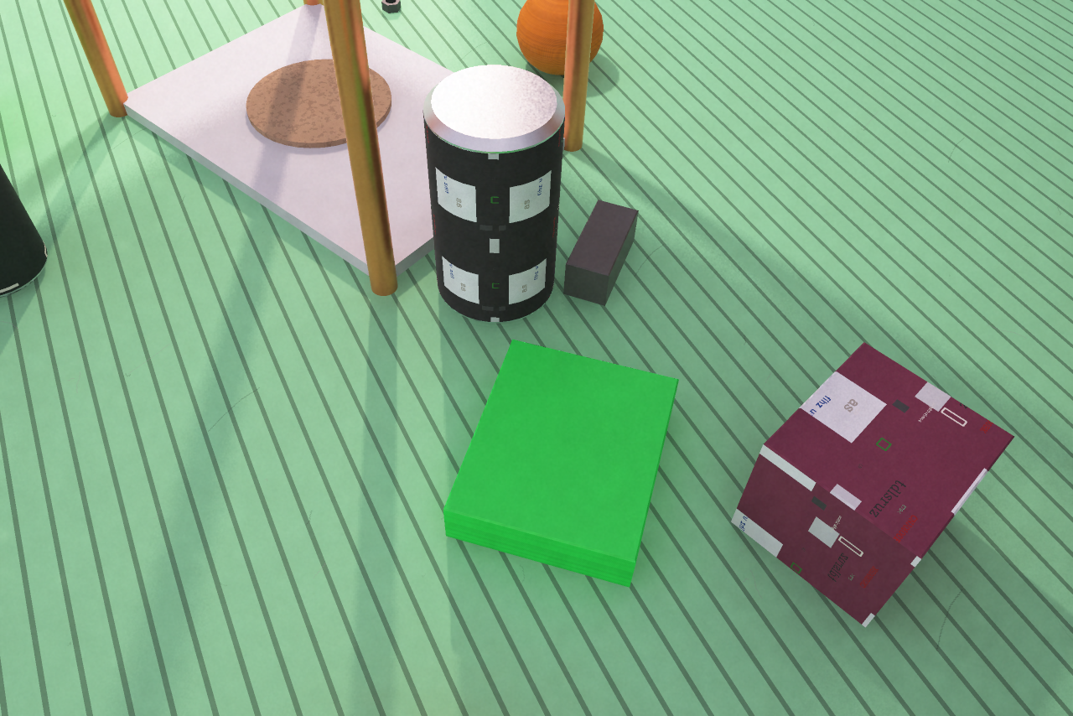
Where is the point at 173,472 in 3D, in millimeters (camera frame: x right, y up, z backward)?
(-172, -54, -413)

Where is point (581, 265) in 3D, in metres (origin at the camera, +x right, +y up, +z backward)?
(0.024, 0.050, -0.473)

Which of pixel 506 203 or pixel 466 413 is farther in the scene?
pixel 466 413

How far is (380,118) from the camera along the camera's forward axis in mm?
570

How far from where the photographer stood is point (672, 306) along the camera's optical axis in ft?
1.61

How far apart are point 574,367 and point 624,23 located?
36.9 centimetres

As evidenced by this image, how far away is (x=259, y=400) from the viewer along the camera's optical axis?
1.446 ft

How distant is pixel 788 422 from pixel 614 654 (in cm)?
12.1

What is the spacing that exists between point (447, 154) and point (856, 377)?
0.21 meters

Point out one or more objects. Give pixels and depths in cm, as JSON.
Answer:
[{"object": "can", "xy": [495, 189], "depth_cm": 40.1}, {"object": "box", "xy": [563, 462], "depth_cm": 39.3}]

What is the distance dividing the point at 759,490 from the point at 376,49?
17.08 inches

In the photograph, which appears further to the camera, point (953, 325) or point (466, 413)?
point (953, 325)

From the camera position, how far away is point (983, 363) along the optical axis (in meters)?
0.47

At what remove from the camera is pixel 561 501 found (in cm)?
38.0

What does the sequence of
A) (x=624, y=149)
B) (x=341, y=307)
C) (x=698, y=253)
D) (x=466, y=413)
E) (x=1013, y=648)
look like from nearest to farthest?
(x=1013, y=648)
(x=466, y=413)
(x=341, y=307)
(x=698, y=253)
(x=624, y=149)

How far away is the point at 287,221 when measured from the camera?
524 mm

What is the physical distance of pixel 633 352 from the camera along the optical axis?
46.8 cm

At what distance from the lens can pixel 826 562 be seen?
1.206 feet
